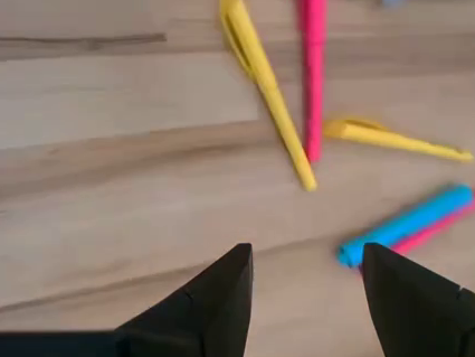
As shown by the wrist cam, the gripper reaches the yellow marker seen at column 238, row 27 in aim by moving up.
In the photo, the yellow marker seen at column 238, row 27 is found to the left of the gripper.
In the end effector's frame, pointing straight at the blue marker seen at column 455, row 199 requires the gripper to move down.
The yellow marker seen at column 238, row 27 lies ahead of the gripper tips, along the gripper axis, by 13.2 centimetres.
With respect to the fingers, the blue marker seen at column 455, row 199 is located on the right.
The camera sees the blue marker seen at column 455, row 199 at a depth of 28.8 centimetres.
